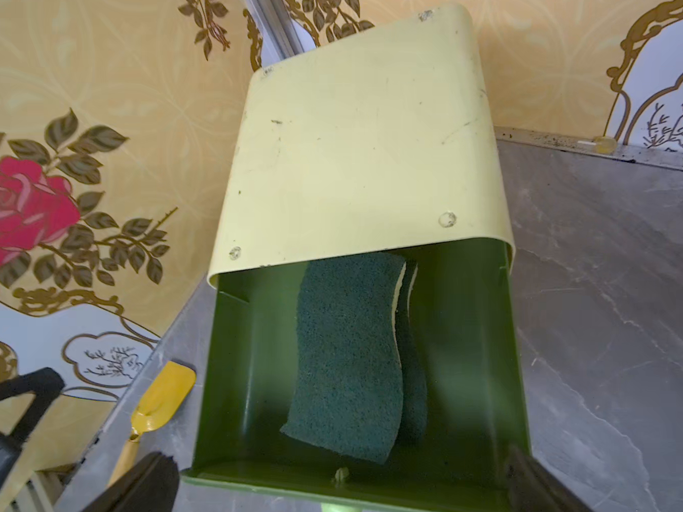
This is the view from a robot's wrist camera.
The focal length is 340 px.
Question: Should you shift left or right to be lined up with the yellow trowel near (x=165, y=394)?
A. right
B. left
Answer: B. left

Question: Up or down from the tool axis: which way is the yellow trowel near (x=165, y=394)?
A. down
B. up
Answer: A. down

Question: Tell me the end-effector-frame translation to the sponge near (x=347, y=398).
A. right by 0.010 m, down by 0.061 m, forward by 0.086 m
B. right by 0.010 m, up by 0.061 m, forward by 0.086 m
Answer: A. right by 0.010 m, down by 0.061 m, forward by 0.086 m

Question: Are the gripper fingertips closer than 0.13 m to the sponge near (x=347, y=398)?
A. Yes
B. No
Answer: A. Yes

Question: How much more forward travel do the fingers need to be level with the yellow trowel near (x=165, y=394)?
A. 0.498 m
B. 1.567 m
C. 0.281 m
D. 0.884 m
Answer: C. 0.281 m

